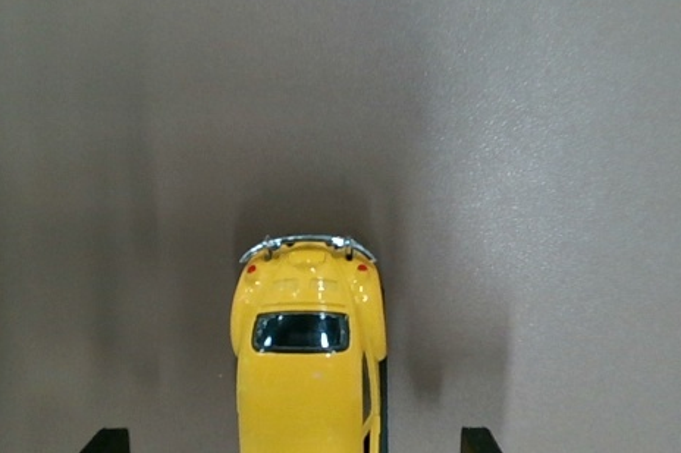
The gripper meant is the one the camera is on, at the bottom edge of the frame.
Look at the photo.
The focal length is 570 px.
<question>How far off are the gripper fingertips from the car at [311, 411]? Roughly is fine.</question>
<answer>The fingertips are 2 centimeters from the car at [311, 411].</answer>
